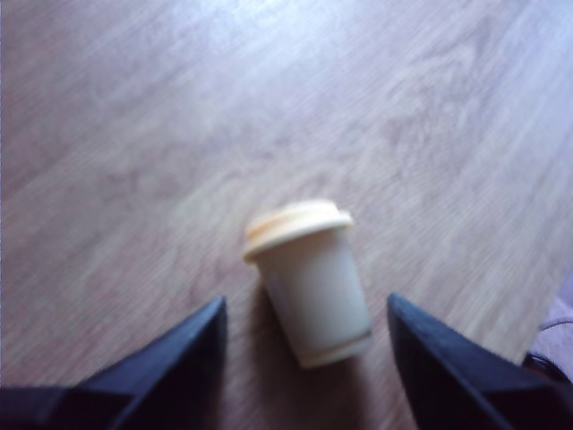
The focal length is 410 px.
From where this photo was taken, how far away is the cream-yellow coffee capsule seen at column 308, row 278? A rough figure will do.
Around 12 cm.
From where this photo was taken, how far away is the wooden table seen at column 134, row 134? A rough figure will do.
Around 16 cm.
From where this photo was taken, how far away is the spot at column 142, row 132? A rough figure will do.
Around 17 cm.
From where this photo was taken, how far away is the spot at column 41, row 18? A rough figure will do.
Around 19 cm.
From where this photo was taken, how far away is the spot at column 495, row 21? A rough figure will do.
Around 22 cm.
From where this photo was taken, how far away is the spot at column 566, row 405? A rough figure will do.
Around 5 cm.
